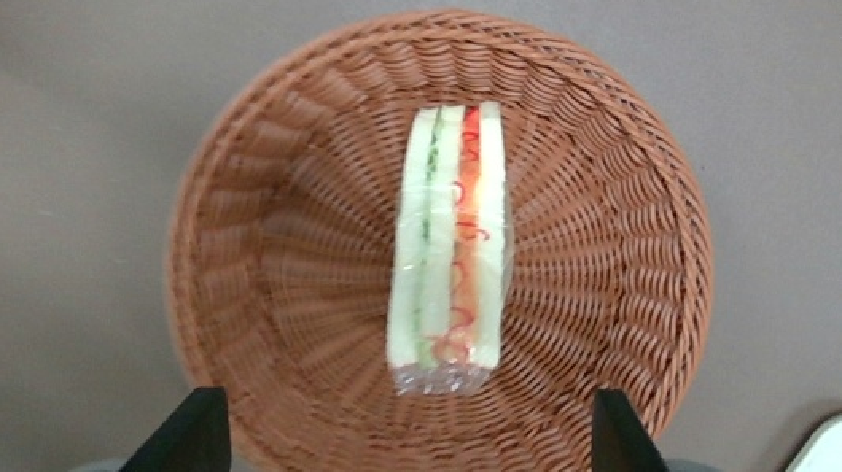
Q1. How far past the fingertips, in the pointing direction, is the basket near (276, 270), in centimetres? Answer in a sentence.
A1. For the fingertips to be even with the basket near (276, 270), the arm must advance 20.8 centimetres.

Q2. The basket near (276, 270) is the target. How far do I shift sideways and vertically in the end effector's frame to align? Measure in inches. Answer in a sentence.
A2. In the tool frame, pointing the fingers straight at the basket near (276, 270) calls for a shift of 3.9 inches left and 1.0 inches down.

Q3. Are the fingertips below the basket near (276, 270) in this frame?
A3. Yes.

